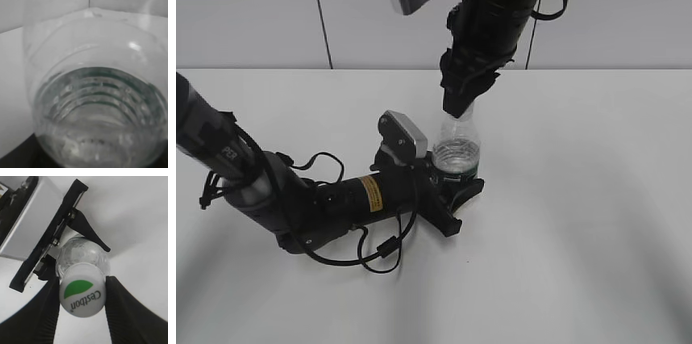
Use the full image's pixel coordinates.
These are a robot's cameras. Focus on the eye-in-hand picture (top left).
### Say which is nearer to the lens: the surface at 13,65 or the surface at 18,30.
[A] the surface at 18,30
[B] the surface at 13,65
[B] the surface at 13,65

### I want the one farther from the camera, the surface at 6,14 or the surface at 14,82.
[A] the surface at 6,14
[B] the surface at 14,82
[A] the surface at 6,14

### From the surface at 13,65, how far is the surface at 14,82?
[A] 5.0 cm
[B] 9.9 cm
[A] 5.0 cm

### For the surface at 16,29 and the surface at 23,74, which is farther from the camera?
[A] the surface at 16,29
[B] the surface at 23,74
[A] the surface at 16,29

